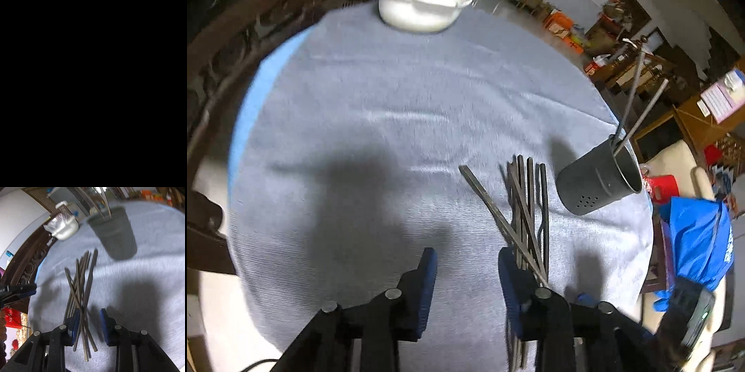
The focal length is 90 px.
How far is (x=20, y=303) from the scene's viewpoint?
359mm

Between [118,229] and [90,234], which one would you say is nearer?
[118,229]

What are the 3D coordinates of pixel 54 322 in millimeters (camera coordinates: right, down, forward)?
(-95, 105, 183)

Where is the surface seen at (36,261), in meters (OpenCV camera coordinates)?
(-0.377, -0.128, 0.500)

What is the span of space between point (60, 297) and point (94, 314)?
0.118 metres

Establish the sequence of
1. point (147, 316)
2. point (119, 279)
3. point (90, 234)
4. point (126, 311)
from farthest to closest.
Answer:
point (90, 234) → point (119, 279) → point (126, 311) → point (147, 316)

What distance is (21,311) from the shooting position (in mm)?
354

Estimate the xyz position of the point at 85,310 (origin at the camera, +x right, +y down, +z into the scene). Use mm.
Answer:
(-12, 60, 161)

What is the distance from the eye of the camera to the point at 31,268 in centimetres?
46.2

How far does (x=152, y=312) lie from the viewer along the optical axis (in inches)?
3.93

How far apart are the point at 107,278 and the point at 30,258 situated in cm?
53.4

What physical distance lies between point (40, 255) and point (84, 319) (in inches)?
22.65

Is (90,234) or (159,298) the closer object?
(159,298)

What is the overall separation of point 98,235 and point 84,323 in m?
0.157

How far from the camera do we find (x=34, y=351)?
1.48 inches

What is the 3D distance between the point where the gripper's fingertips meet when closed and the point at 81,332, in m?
0.049

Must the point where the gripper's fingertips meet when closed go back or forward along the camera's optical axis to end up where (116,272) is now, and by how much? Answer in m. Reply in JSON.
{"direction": "forward", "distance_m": 0.046}

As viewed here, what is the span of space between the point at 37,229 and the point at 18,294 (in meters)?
0.615

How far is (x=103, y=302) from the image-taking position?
0.498 ft

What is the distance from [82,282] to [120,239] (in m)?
0.121

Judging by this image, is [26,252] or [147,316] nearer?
[147,316]

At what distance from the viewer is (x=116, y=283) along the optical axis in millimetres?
158

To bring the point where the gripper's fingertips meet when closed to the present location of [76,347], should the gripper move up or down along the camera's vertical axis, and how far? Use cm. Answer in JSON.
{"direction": "down", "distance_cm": 7.6}

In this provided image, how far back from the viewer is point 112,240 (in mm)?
136

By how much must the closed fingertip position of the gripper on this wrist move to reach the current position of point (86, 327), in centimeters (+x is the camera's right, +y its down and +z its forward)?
(-0.6, 3.6, 1.1)

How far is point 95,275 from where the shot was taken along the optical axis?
197 millimetres

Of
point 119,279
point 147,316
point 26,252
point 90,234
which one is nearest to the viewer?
point 147,316
